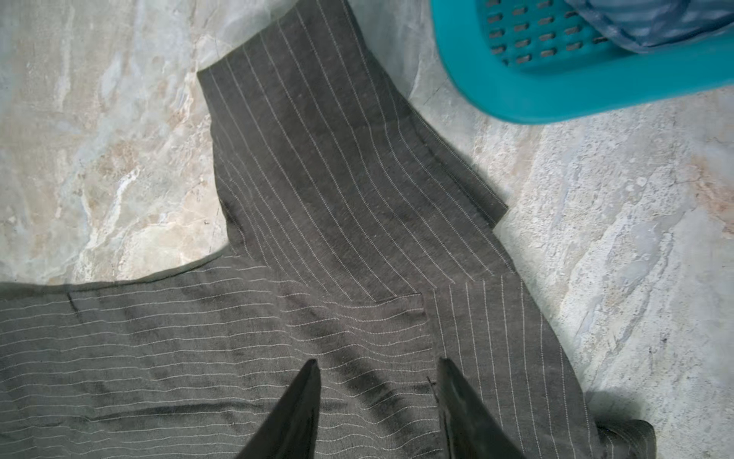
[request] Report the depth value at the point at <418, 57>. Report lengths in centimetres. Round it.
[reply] 18 cm.
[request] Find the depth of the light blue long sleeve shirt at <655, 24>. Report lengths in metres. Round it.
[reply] 0.15 m.
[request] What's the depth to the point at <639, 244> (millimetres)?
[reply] 182 mm.
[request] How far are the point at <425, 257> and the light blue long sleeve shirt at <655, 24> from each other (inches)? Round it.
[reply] 7 in.
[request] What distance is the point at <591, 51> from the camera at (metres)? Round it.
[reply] 0.16 m.
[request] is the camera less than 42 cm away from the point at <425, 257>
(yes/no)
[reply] Yes.
